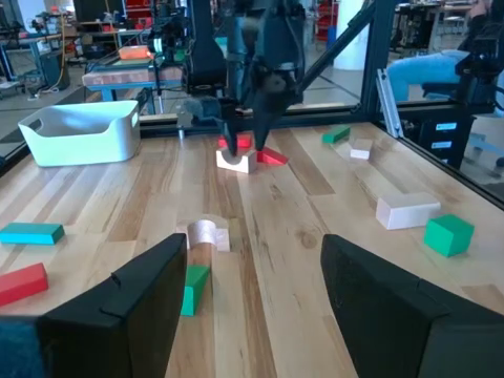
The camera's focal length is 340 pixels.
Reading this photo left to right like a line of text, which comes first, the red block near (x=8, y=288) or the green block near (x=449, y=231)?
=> The red block.
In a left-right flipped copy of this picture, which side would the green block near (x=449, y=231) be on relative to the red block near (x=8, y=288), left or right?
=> Left.
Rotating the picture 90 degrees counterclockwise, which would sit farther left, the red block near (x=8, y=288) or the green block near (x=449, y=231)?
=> The green block.
